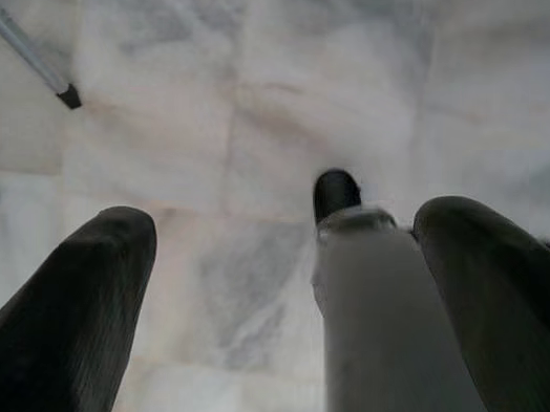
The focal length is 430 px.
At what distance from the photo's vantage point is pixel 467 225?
86 mm

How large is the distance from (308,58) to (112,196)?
36.4 centimetres

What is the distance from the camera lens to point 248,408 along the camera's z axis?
2.275ft

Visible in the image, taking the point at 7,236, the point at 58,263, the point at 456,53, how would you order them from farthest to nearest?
the point at 7,236
the point at 456,53
the point at 58,263

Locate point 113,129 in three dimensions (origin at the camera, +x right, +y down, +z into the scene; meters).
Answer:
(-0.247, -0.118, 0.644)

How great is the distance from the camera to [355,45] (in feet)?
1.975

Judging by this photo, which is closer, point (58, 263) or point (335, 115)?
point (58, 263)

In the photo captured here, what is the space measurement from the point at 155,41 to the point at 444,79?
1.383ft

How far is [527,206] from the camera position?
61.9 cm

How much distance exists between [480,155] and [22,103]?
69.7cm

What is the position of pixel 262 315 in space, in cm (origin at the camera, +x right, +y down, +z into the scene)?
(-1.9, 17.0, 66.8)

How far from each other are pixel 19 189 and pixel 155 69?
0.297 meters

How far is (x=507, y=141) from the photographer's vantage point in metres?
0.607

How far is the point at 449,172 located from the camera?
2.032ft

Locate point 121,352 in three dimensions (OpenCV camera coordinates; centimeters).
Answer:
(-2.8, 2.7, 7.8)

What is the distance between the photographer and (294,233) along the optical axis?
25.37 inches

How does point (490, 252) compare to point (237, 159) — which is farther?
point (237, 159)

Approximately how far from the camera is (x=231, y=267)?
660 millimetres

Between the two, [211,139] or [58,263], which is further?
[211,139]

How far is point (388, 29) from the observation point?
0.596 m

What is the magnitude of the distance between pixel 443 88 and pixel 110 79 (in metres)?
0.489

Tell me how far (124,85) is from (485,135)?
0.534 metres

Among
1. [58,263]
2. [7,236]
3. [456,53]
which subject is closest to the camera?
[58,263]
